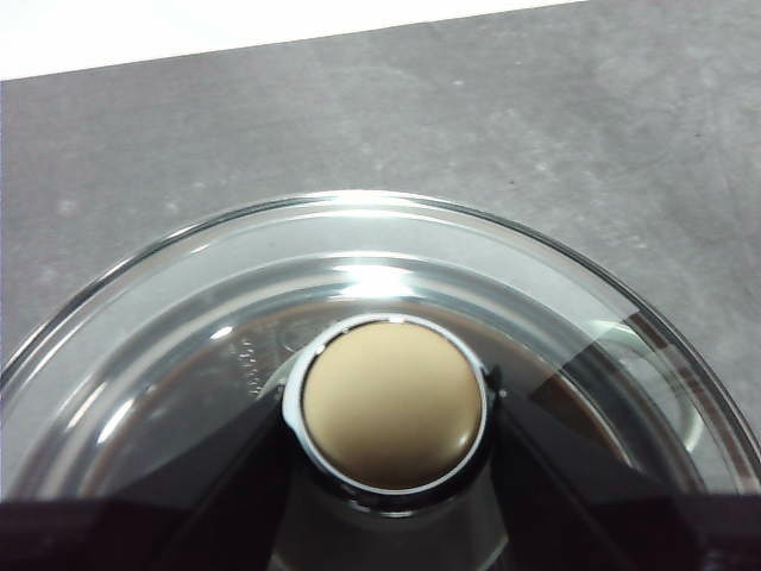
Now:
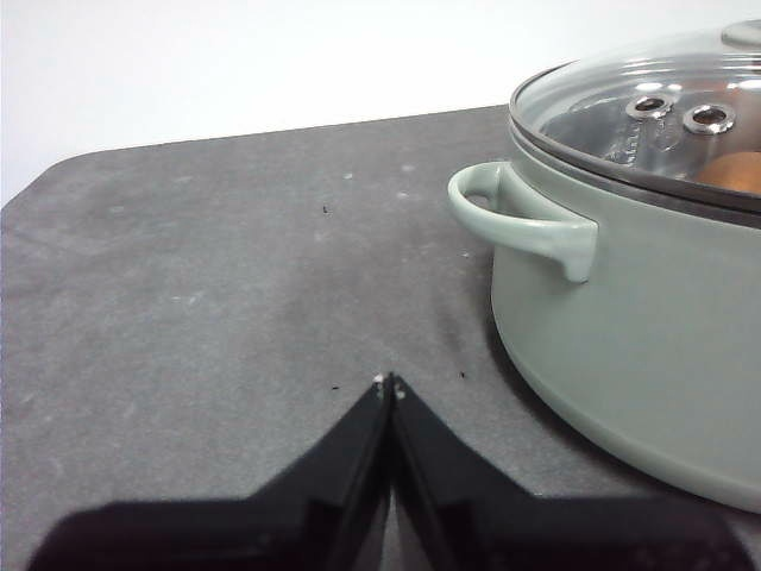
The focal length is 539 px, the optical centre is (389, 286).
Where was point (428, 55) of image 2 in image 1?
out of view
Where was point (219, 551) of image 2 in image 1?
on the gripper
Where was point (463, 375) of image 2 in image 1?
out of view
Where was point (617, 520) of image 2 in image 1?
on the gripper
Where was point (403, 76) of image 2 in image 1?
[81, 26]
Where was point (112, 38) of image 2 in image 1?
out of view
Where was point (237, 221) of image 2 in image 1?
out of view
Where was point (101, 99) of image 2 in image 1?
out of view
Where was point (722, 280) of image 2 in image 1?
out of view
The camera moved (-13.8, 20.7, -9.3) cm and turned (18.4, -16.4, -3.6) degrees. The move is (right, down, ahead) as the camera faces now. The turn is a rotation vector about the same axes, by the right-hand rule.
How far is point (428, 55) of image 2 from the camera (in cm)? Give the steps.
Match in image 1: out of view, so can't triangulate
Estimated depth ~ 72.1 cm
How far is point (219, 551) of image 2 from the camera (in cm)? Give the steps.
Match in image 1: it moves with the camera, so can't triangulate
Estimated depth ~ 5.2 cm
